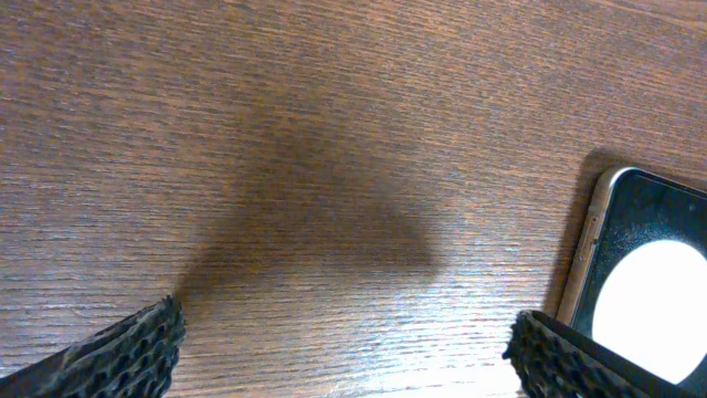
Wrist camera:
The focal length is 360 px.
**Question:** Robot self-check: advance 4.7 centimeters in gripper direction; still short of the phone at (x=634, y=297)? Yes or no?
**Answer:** no

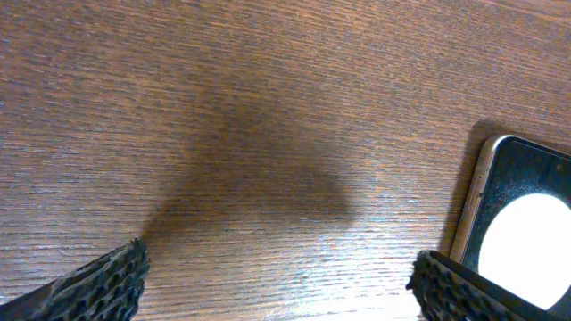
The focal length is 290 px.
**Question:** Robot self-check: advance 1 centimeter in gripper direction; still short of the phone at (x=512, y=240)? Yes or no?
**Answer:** yes

